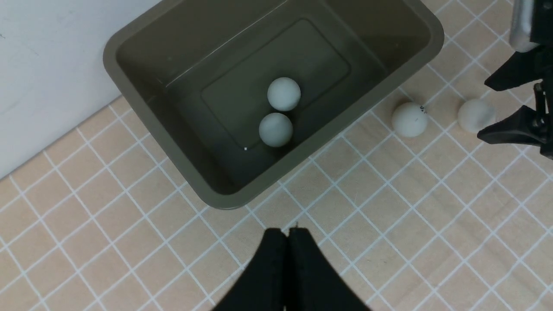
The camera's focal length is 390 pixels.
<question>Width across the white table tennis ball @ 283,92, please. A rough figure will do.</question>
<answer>That'd be about 38 mm.</answer>
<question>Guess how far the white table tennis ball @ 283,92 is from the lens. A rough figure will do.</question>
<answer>It's 439 mm away.</answer>
